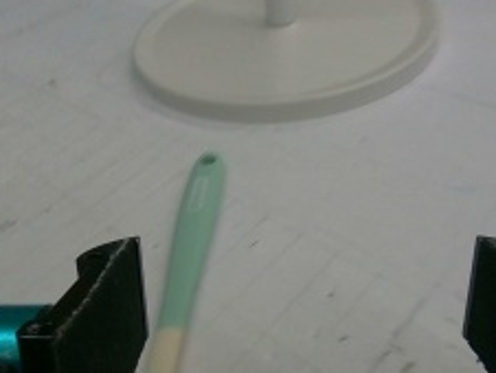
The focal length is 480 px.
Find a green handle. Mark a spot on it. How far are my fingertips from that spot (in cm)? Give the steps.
Where the fingertips would meet: at (293, 286), depth ≈ 11.2 cm
Green handle: at (200, 207), depth ≈ 22.2 cm
Forward = object depth − fingertip depth = 22.2 − 11.2 = 11.0 cm
Right of the fingertips ≈ -3.4 cm
Down from the fingertips ≈ -2.9 cm
Total distance = √(forward² + right² + down²) = √(11.0² + (-3.4)² + (-2.9)²) = 11.9 cm
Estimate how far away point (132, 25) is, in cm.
37.9
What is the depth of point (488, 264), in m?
0.095
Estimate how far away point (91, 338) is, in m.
0.076
